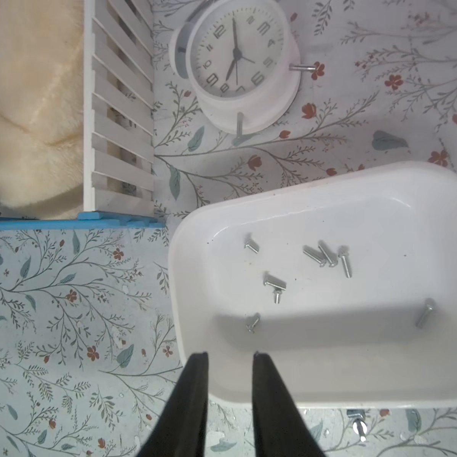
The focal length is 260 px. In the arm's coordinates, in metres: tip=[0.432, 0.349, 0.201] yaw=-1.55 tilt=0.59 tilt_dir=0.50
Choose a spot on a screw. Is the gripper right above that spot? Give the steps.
Screw: pixel (327, 251)
Spot straight below the gripper: (281, 285)
Offset right in the picture ~ 0.046 m
Offset up in the picture ~ 0.035 m
Picture right, in the arm's axes = (cos(yaw), sin(yaw)) = (cos(-1.55), sin(-1.55)) = (0.021, -1.000)
Picture up, in the arm's axes = (-sin(yaw), cos(yaw)) = (1.000, 0.021)
Move = offset right * picture right + offset up * picture up = 0.046 * (0.021, -1.000) + 0.035 * (1.000, 0.021) = (0.036, -0.045) m
New position = tip + move = (0.432, 0.349) + (0.036, -0.045) = (0.468, 0.304) m
Distance to move = sqrt(0.036**2 + (-0.045)**2) = 0.058 m
Lined up (within 0.02 m)? 0.058 >= 0.02, so no
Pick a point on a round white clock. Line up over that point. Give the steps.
Round white clock: pixel (235, 53)
Spot straight below the gripper: (281, 285)
Offset right in the picture ~ -0.038 m
Offset up in the picture ~ 0.212 m
Picture right, in the arm's axes = (cos(yaw), sin(yaw)) = (cos(-1.55), sin(-1.55)) = (0.021, -1.000)
Picture up, in the arm's axes = (-sin(yaw), cos(yaw)) = (1.000, 0.021)
Move = offset right * picture right + offset up * picture up = -0.038 * (0.021, -1.000) + 0.212 * (1.000, 0.021) = (0.211, 0.042) m
New position = tip + move = (0.432, 0.349) + (0.211, 0.042) = (0.643, 0.391) m
Distance to move = sqrt(0.211**2 + 0.042**2) = 0.215 m
Lined up before the move (within 0.02 m)? 0.215 >= 0.02, so no
